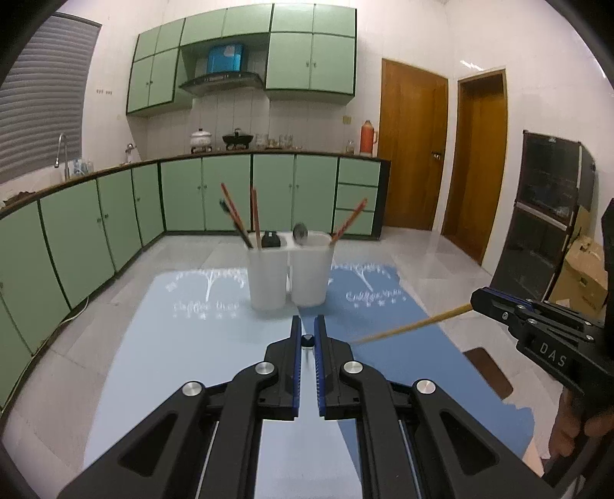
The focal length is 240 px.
Question: For the log: distance between the spot at pixel (472, 206) and the spot at pixel (417, 260) in feet? Tell me briefly.
Answer: 3.8 feet

Question: Can you tell how far the spot at pixel (246, 333) is from the camera in feet? Tell me briefly.
Answer: 1.2 feet or so.

Question: Find the distance between the spot at pixel (472, 206) and the camera. I need it in feet. Tell me briefly.
Answer: 7.1 feet or so.

Question: Let me know the depth of the spot at pixel (284, 365). I need it in feet. Tell me briefly.
Answer: The depth is 0.3 feet.

Question: How far does the spot at pixel (129, 356) sit from the spot at pixel (284, 365) in feet? Tell me briefly.
Answer: Estimated: 1.1 feet.

Question: Which is closer to where the photo was taken from, the spot at pixel (446, 248) or the spot at pixel (417, 260)? Tell me briefly.
Answer: That would be the spot at pixel (417, 260).

